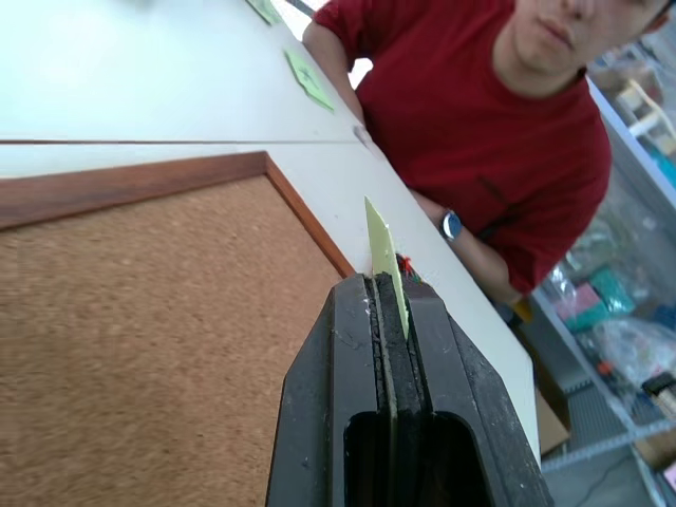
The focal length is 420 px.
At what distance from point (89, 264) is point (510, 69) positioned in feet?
2.093

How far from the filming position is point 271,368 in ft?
0.625

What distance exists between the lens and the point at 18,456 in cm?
10.5

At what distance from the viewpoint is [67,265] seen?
14.2 centimetres

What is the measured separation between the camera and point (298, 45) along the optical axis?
60.7 cm

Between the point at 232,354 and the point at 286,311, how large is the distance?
0.050 m

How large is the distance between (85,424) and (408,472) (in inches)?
4.05

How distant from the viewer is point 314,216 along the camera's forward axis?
0.306 m

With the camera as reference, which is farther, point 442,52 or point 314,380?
point 442,52

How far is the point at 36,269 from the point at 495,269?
0.738 meters

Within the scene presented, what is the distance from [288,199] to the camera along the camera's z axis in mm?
293

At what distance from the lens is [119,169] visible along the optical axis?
18.2 cm

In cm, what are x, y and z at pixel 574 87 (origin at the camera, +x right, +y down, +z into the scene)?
(36.2, -25.9, 62.9)

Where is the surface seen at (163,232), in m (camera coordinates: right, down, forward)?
(-0.077, -0.010, 0.185)

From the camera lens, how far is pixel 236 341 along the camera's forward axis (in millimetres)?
182

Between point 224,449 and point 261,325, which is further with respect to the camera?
point 261,325

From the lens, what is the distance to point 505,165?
682 mm

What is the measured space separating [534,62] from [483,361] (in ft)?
2.049

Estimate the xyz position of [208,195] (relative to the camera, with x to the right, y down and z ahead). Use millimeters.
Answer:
(-69, -33, 225)

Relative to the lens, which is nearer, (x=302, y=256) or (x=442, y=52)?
(x=302, y=256)

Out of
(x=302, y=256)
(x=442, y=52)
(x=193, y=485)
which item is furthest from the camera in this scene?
(x=442, y=52)

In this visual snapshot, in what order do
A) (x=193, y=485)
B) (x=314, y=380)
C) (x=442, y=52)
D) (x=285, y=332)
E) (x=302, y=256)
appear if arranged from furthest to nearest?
(x=442, y=52), (x=302, y=256), (x=285, y=332), (x=193, y=485), (x=314, y=380)

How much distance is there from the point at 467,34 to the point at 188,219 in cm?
60.2
